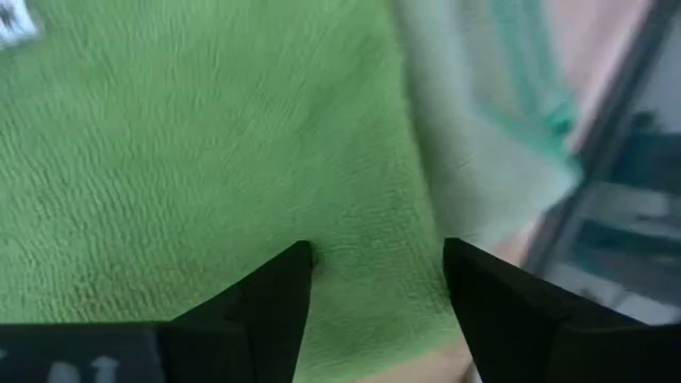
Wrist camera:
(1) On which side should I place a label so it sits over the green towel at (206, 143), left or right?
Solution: Left
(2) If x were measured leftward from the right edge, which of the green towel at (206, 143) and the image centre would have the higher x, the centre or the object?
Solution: The object
